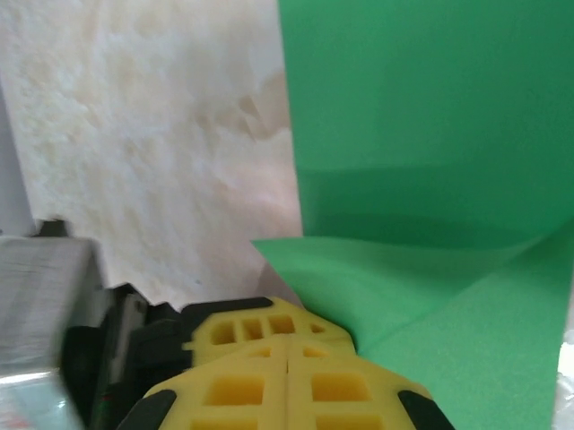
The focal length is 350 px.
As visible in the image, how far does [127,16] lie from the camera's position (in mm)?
215

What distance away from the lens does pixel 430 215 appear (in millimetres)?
115

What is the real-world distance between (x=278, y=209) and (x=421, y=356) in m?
0.084

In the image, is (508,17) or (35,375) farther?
(508,17)

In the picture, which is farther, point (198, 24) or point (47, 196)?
point (47, 196)

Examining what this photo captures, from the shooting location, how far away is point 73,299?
0.080 m

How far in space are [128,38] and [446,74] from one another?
20.1 centimetres

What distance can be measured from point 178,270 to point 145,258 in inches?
1.93

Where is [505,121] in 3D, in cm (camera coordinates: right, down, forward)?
(6.0, -2.7, 9.6)

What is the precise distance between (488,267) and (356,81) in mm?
75

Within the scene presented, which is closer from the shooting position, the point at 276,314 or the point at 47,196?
the point at 276,314

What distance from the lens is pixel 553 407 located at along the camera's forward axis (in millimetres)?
103

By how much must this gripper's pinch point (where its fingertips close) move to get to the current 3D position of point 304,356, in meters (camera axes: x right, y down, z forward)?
(0.003, -0.005, -0.016)

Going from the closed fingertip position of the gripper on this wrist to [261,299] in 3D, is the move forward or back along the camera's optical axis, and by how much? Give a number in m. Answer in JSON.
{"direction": "forward", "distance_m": 0.060}

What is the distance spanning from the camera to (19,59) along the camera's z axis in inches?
15.08

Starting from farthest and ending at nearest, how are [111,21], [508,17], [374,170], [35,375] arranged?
1. [111,21]
2. [374,170]
3. [508,17]
4. [35,375]

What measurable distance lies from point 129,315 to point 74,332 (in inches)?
2.94

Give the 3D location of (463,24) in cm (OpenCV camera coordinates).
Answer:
(4.9, -5.4, 9.8)

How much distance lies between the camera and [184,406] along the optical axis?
59mm

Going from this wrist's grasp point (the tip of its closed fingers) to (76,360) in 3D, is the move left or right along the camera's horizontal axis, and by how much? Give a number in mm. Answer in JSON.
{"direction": "left", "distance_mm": 49}

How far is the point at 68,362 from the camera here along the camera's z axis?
7.5 centimetres

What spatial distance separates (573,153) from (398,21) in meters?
0.062

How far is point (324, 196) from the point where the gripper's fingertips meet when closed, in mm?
68

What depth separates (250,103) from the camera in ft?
0.527

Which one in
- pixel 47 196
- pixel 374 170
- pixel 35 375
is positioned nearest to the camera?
pixel 35 375

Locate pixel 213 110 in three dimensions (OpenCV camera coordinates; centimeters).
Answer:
(-3.8, -5.5, 18.0)

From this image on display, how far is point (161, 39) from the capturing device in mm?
197
